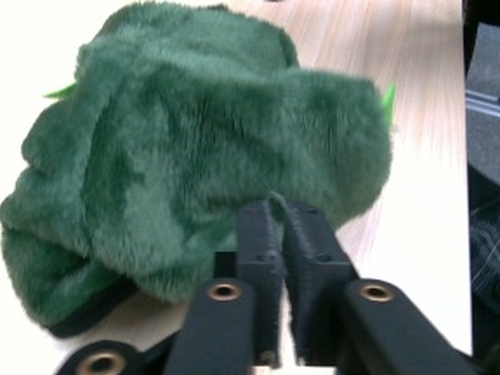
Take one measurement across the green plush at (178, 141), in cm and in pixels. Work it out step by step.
Actual size ≈ 13.0 cm
Opposite edges: (4, 225), (322, 73)
Size in the image = √((322 - 4)² + (225 - 73)²) = 352 px
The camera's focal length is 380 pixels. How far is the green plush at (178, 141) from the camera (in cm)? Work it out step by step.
Depth = focal length × actual size / size in the image = 380 × 13.0 / 352 = 14.0 cm
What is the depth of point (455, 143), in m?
0.239
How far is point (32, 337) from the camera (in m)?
0.159
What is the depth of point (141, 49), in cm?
13.8
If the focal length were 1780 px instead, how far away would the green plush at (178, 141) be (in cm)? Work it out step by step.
Depth = focal length × actual size / size in the image = 1780 × 13.0 / 352 = 65.7 cm
